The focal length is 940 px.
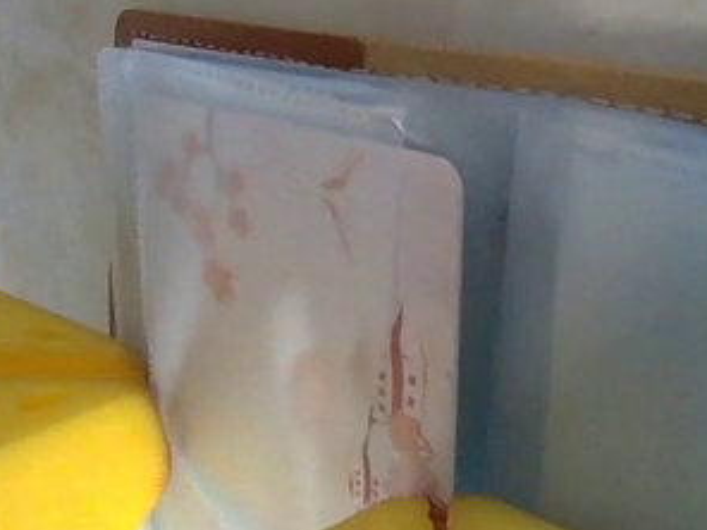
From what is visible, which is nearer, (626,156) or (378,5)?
(626,156)

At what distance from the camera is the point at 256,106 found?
0.357ft

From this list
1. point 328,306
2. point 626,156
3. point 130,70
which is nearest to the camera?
point 626,156

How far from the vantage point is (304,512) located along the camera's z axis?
0.12m

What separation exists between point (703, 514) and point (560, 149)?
0.117ft

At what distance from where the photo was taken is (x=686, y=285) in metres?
0.08

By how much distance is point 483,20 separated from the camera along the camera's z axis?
9.5cm

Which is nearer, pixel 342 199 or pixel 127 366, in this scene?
pixel 342 199

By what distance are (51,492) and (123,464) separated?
15mm

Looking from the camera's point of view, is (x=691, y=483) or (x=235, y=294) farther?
(x=235, y=294)

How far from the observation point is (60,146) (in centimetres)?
17.5

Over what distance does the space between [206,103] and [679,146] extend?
0.202ft

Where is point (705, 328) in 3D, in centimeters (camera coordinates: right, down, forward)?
(3.0, 0.5, 7.9)

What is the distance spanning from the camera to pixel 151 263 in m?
0.14

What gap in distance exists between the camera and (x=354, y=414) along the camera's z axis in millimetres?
104

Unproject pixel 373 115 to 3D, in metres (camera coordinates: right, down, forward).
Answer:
(0.002, -0.015, 0.093)

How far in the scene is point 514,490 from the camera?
10.0 centimetres

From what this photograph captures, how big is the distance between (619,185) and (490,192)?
0.045ft

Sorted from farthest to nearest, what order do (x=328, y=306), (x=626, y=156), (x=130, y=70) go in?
1. (x=130, y=70)
2. (x=328, y=306)
3. (x=626, y=156)

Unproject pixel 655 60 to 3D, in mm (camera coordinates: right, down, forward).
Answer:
(27, -18, 81)

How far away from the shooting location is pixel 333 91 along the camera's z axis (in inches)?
3.89

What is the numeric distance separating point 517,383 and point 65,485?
54 mm
